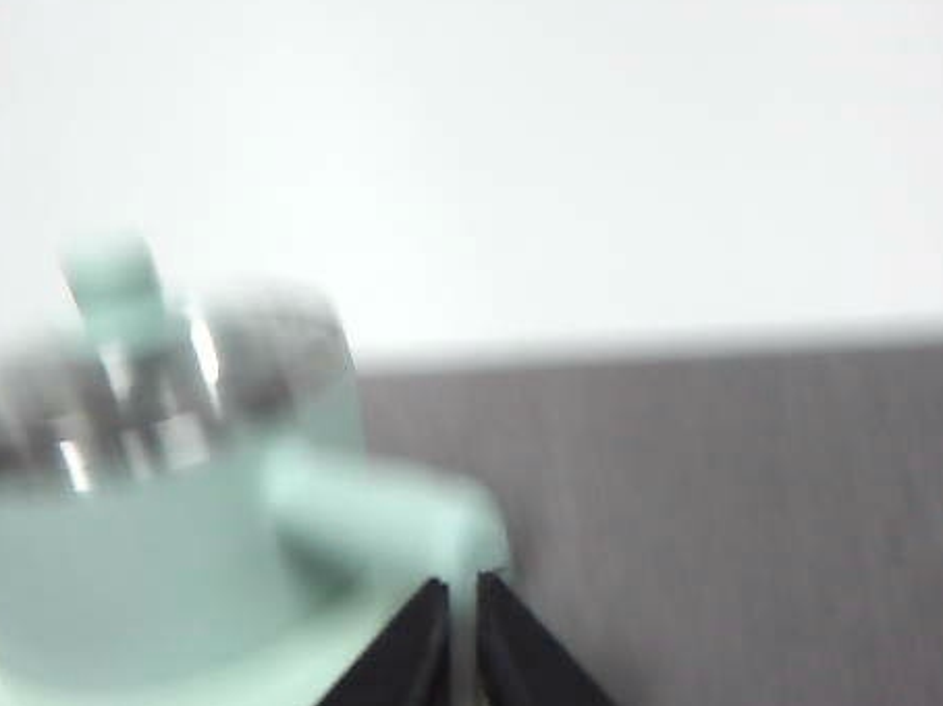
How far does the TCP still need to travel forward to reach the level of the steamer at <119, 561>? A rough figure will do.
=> 6 inches
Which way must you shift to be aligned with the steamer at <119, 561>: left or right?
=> left
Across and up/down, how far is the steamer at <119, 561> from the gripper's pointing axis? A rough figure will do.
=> left: 4 inches and down: 4 inches
